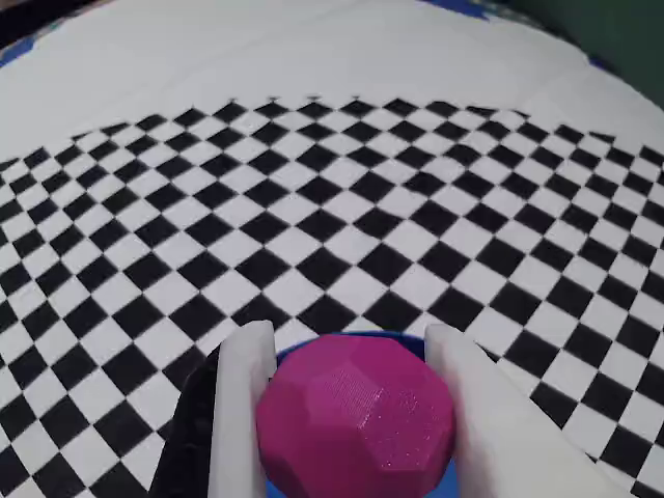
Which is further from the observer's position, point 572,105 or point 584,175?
point 572,105

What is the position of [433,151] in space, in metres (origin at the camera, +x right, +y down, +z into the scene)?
(0.036, -0.055, 0.335)

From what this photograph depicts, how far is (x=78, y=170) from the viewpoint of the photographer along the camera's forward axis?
0.314 meters

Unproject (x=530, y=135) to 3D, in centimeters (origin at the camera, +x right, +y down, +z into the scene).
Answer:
(10.4, -7.2, 35.7)

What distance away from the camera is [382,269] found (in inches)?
10.40

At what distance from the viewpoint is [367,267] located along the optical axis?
0.265 metres

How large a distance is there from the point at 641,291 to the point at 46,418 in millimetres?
287

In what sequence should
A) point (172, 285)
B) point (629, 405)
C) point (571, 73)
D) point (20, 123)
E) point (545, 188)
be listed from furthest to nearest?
1. point (571, 73)
2. point (20, 123)
3. point (545, 188)
4. point (172, 285)
5. point (629, 405)

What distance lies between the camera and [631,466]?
19.0 centimetres

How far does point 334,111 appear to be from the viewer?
365 millimetres

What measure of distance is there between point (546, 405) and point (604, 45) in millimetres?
369

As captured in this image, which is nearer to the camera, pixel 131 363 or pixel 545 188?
pixel 131 363

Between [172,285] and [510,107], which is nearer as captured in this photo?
[172,285]

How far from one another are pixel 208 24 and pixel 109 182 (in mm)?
245

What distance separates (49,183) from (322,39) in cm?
25.7

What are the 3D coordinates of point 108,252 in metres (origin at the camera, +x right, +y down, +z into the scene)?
(-0.135, 0.004, 0.262)

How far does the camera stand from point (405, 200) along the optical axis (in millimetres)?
301

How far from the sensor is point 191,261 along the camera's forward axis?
0.260 metres

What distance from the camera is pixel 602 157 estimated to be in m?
0.345

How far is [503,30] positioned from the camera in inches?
19.49

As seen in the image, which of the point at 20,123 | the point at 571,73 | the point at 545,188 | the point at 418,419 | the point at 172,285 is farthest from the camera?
the point at 571,73

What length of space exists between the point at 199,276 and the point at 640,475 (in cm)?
21.4

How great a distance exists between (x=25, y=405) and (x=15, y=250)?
107mm
